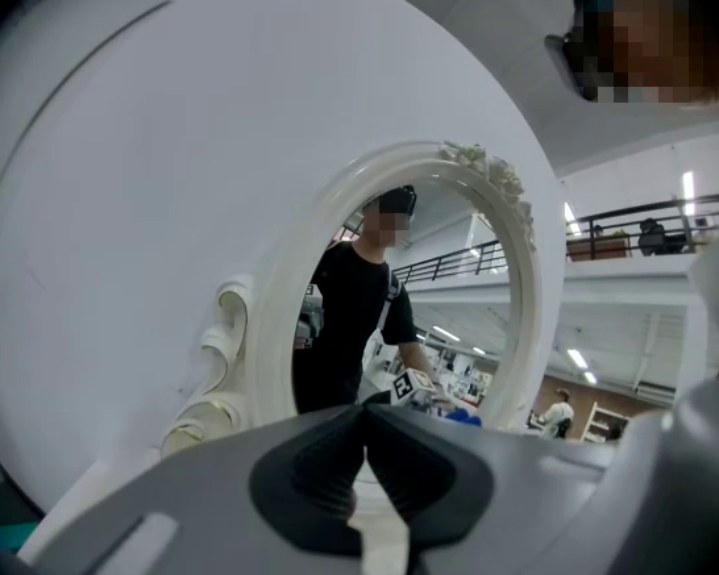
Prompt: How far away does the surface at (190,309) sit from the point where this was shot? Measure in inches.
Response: 7.7 in

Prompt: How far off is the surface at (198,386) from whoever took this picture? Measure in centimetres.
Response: 19.5 cm

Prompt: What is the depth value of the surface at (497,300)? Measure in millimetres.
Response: 2767 mm

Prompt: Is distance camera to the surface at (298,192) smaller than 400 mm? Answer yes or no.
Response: yes

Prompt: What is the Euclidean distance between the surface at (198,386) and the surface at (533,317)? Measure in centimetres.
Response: 61.9 cm

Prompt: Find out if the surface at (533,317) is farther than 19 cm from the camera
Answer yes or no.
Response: yes

